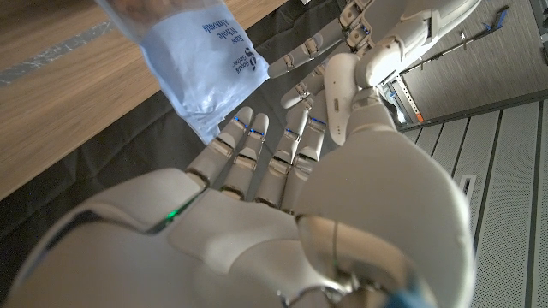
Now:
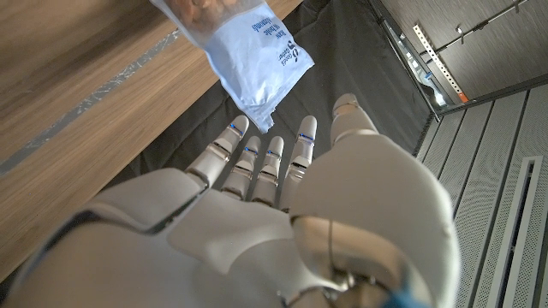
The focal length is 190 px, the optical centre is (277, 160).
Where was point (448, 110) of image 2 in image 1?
[407, 128]
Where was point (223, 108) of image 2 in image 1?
hidden
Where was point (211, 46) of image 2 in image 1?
[150, 41]
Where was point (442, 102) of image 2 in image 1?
[403, 120]
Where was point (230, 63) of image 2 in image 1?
[171, 64]
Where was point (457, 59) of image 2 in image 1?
[417, 83]
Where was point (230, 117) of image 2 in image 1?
hidden
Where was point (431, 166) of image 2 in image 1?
hidden
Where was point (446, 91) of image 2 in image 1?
[406, 110]
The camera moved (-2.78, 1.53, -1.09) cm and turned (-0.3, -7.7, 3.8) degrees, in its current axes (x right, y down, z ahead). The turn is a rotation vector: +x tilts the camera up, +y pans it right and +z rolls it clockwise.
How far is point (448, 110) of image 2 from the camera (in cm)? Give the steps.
In image 1: (407, 128)
Lens distortion: small
Without the rotation = (407, 128) rotated by (0.3, 7.7, -3.8) degrees = (446, 113)
Shift in y = 113 − 110 = 3 px, too small to triangulate
Depth by eye ≈ 210.7 cm
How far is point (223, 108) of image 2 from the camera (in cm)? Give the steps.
In image 1: hidden, so can't triangulate
Depth by eye ≈ 56.4 cm
